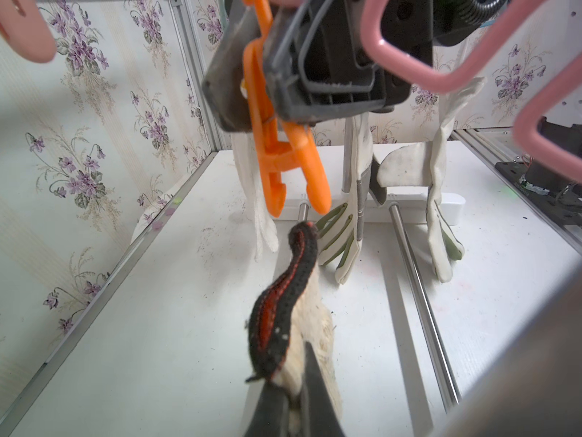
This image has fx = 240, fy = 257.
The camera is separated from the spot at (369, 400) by 25 centimetres.
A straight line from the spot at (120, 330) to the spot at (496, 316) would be 49 centimetres long.
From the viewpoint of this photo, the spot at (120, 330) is 33 centimetres away.
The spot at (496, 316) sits 30 centimetres from the camera.
